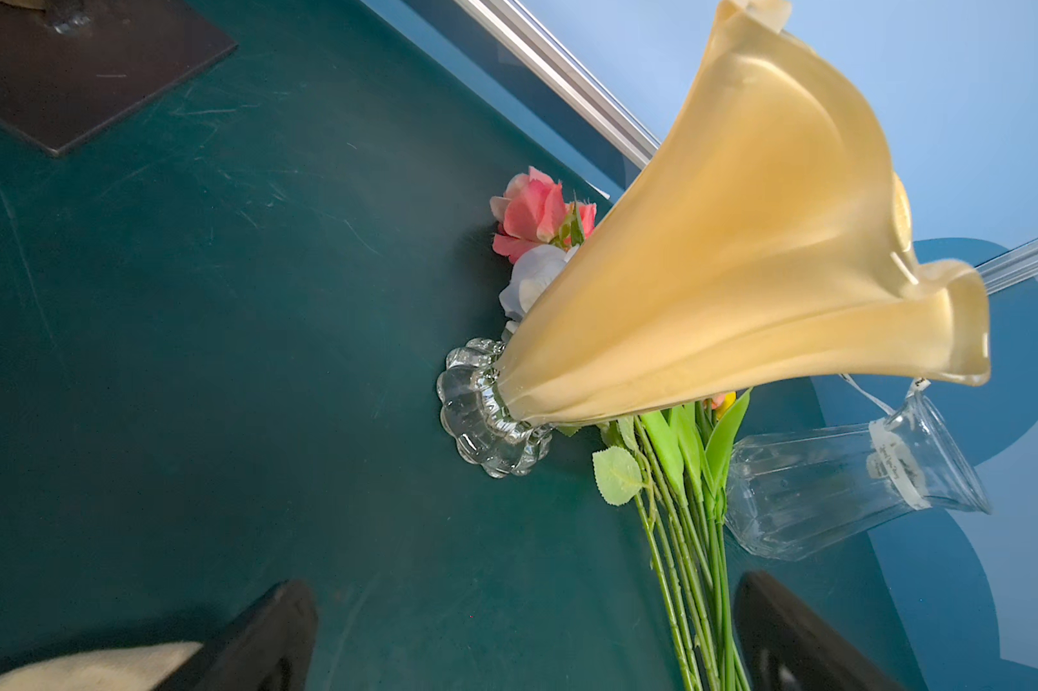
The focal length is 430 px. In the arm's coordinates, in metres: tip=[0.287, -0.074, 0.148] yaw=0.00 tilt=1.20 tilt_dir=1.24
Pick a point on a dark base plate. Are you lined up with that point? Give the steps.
Dark base plate: pixel (55, 85)
Spot straight below the gripper: (323, 613)
Offset right in the image ≈ -0.169 m
Offset up in the image ≈ 0.186 m
Image right, in the arm's axes = (cos(yaw), sin(yaw)) = (cos(0.00), sin(0.00)) = (1.000, 0.000)
Image up, in the arm's axes = (-sin(yaw), cos(yaw)) = (0.000, 1.000)
Move = offset right · image right + offset up · image up = -0.169 · (1.000, 0.000) + 0.186 · (0.000, 1.000) = (-0.169, 0.186) m
New position = tip + move = (0.287, -0.074) + (-0.169, 0.186) = (0.118, 0.112) m
Length of the move = √((-0.169)² + 0.186²) = 0.251 m
Lined up (within 0.02 m)? 0.251 ≥ 0.02, so no
